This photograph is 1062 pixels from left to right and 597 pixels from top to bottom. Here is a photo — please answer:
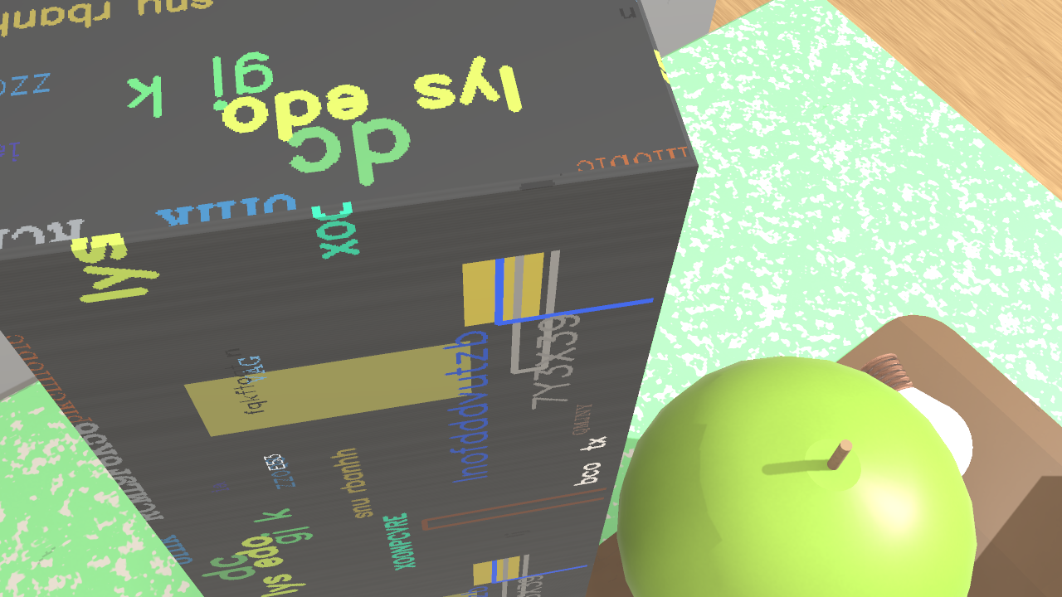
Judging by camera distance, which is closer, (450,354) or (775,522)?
(450,354)

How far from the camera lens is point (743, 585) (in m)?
0.23

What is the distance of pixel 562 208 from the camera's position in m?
0.12

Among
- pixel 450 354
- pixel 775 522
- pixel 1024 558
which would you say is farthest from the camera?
pixel 1024 558

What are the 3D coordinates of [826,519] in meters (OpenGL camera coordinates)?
(0.061, -0.046, -0.225)

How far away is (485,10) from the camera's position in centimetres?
12.3

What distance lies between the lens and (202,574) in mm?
186

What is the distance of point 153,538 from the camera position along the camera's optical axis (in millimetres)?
296

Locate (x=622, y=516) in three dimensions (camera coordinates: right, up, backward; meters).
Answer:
(0.022, -0.052, -0.256)

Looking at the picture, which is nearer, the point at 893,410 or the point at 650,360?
the point at 893,410

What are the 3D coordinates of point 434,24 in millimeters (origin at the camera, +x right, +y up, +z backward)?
(-11, 31, -122)

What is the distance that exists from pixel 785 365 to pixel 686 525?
4.7 centimetres

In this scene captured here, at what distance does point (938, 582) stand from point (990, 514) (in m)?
0.09

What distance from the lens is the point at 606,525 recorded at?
302 millimetres

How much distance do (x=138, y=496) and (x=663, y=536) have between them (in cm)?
12.2

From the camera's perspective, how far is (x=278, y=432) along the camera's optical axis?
0.15 m

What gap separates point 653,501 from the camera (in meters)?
0.24

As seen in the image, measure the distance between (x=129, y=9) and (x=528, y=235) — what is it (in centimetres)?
5.2

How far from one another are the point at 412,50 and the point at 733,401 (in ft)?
0.48

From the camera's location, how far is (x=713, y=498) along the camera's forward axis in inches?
9.13

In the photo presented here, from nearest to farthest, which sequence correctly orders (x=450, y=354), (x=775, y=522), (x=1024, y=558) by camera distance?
1. (x=450, y=354)
2. (x=775, y=522)
3. (x=1024, y=558)

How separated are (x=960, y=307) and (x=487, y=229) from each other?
0.882 feet
